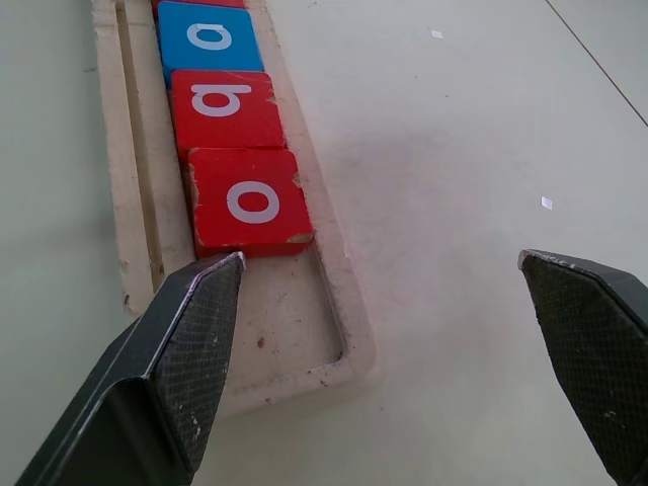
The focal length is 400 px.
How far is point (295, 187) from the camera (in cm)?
11.8
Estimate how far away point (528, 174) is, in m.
0.169
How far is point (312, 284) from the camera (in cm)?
11.6
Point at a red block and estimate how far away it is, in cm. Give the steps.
Pixel: (248, 201)
Edge pixels: (192, 203), (303, 201)
Apparent span = √((303 - 192)² + (203 - 201)²) = 111 px
True span ≈ 3.1 cm
Depth = focal length × true span / apparent span = 400 × 3.1 / 111 = 11.2 cm
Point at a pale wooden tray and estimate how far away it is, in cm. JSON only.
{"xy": [305, 333], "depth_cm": 10.9}
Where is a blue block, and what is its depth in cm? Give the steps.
Pixel: (200, 35)
Edge pixels: (160, 44), (252, 30)
Apparent span = √((252 - 160)² + (44 - 30)²) = 93 px
True span ≈ 3.4 cm
Depth = focal length × true span / apparent span = 400 × 3.4 / 93 = 14.6 cm
